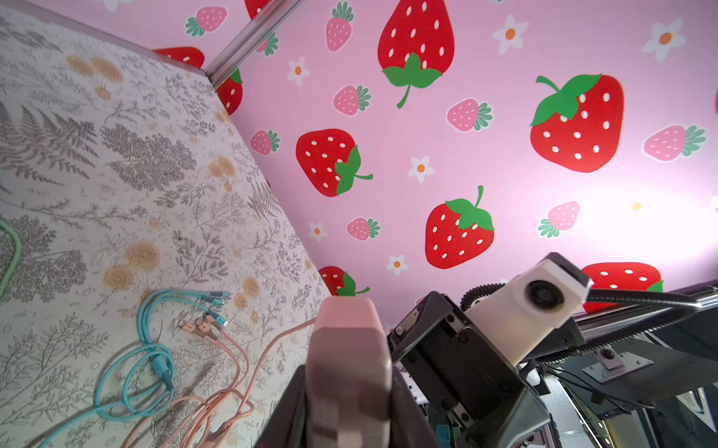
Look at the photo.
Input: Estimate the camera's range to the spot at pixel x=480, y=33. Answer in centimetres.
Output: 51.8 cm
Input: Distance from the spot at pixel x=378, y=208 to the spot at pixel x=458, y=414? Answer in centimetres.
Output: 53.2 cm
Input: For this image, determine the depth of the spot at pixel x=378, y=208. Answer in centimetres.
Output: 67.0 cm
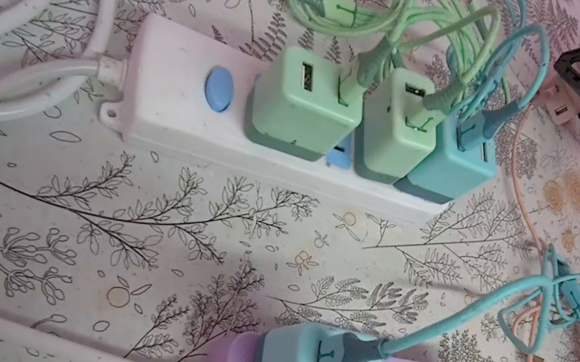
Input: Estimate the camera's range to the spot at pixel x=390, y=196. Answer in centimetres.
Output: 28.2 cm
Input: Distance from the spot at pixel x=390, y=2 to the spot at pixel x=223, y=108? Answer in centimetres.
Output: 18.1 cm
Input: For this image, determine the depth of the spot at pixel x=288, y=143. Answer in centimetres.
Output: 24.8 cm
